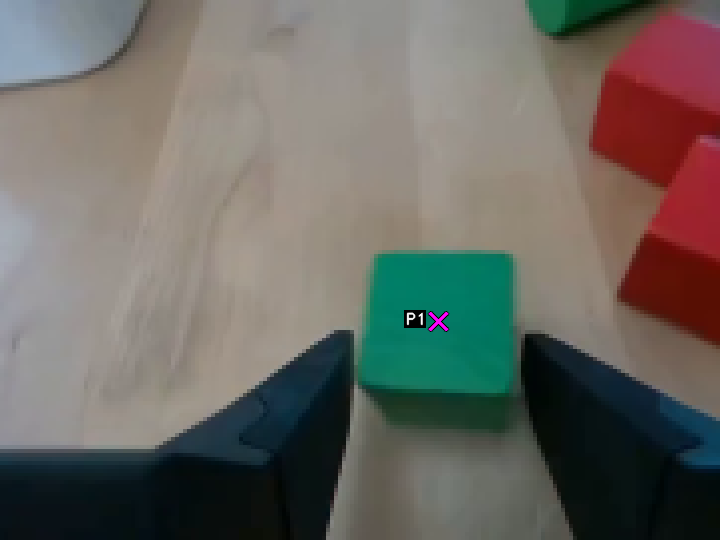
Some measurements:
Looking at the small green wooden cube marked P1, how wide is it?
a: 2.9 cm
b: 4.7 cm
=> a
